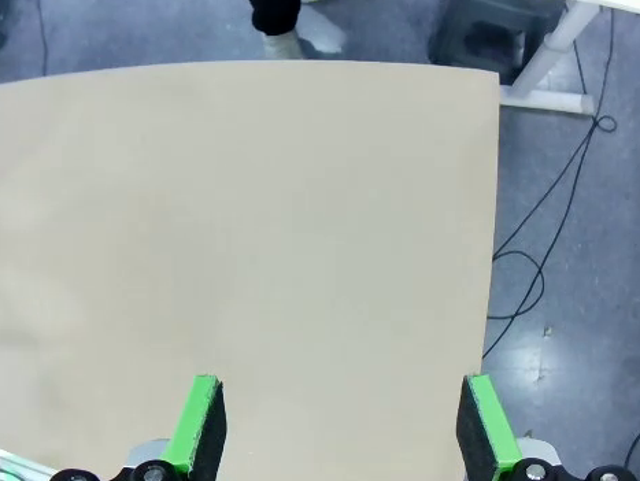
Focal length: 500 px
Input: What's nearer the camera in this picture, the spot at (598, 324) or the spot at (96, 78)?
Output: The spot at (96, 78) is nearer the lens.
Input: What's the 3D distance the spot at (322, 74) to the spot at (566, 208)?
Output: I'd say 42.8 inches.
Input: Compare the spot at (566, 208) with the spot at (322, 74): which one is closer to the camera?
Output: Pretty sure it's the spot at (322, 74).
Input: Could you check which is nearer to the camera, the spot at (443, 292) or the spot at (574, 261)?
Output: The spot at (443, 292), I think.
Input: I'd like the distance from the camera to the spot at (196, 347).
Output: Maybe 23.9 inches.
